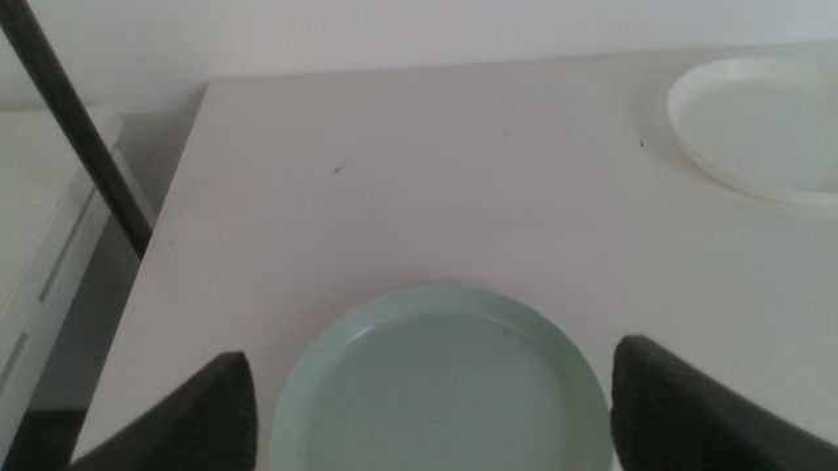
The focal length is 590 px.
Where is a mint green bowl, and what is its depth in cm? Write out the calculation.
Location: (439, 382)
Opposite edges: (290, 377), (595, 377)
Span in pixels = 595 - 290 = 305 px
Physical span: about 17.8 cm
Depth = focal length * physical span / span in pixels = 590 * 17.8 / 305 = 34.4 cm
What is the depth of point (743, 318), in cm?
38.8
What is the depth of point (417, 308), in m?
0.393
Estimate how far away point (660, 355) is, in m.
0.105
